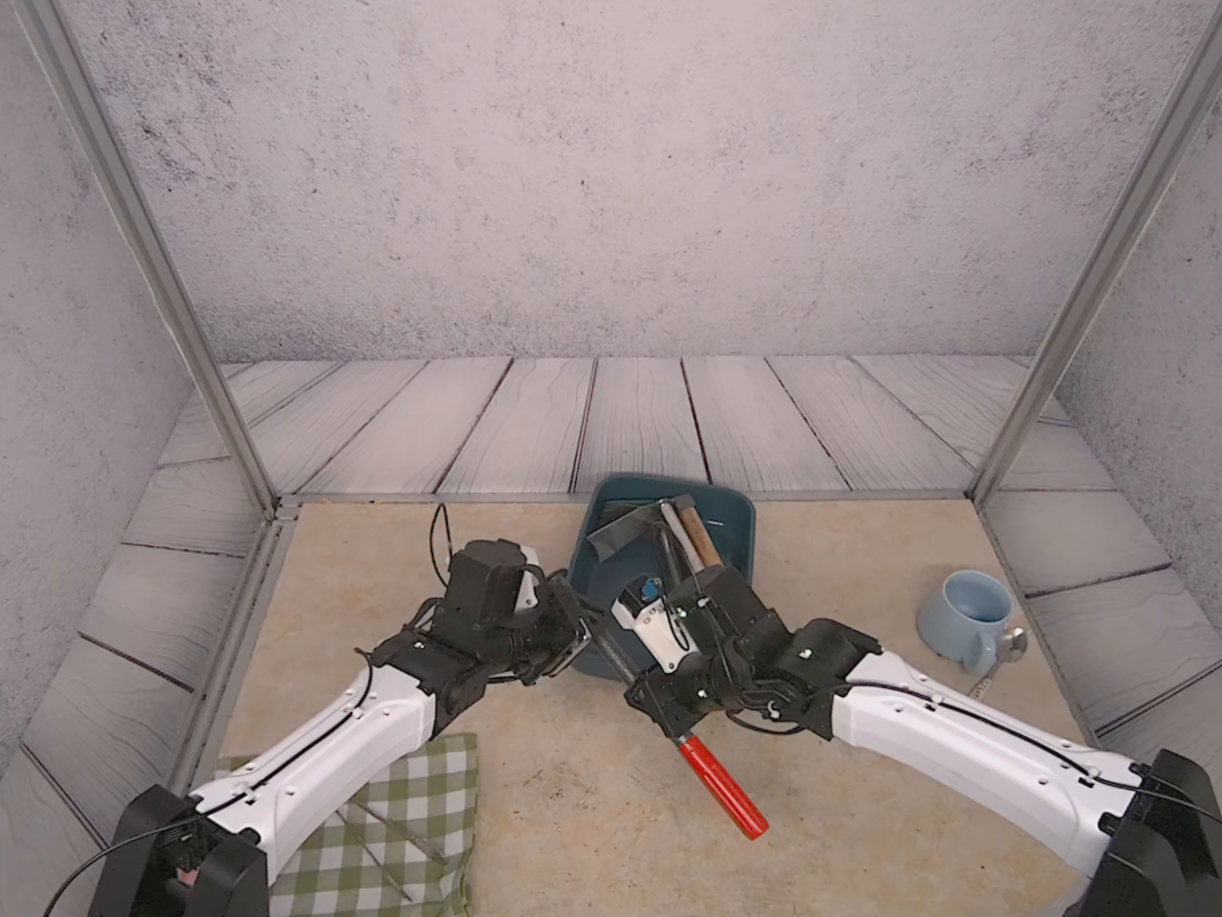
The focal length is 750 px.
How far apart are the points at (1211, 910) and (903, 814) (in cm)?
45.4
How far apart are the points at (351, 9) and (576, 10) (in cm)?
22.8
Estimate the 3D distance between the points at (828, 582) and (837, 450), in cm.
23.4
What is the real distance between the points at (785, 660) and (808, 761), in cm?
42.0
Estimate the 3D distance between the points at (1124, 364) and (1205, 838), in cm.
71.0
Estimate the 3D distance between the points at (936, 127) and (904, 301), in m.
0.217
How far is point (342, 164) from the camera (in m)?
0.878
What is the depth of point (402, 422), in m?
1.163
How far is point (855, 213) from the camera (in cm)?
92.0
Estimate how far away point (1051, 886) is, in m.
0.843
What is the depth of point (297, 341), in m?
1.055
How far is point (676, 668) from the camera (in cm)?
71.2
